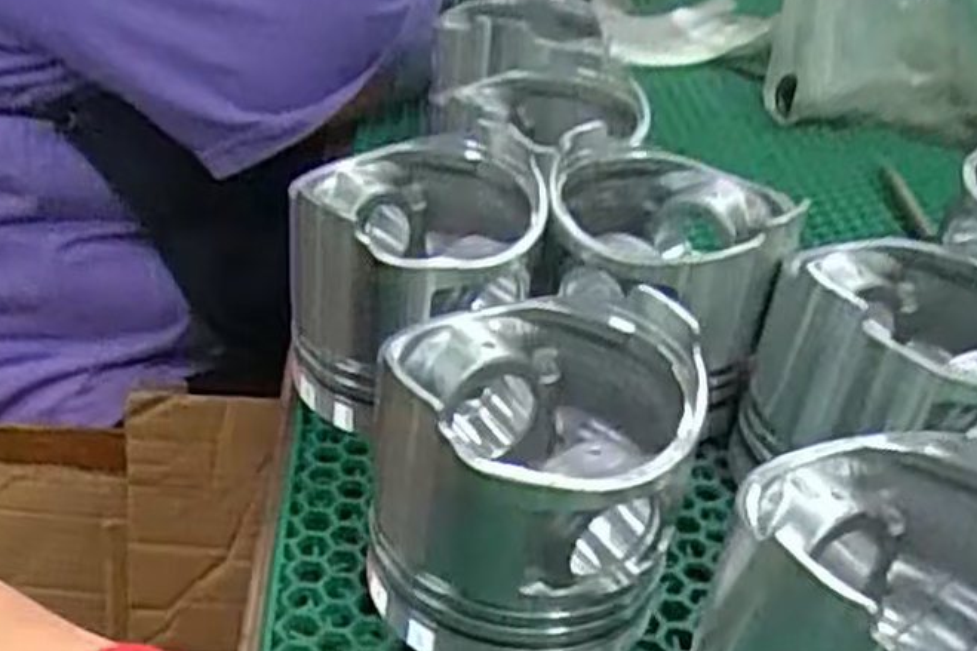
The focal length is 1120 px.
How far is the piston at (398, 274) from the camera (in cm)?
42.1
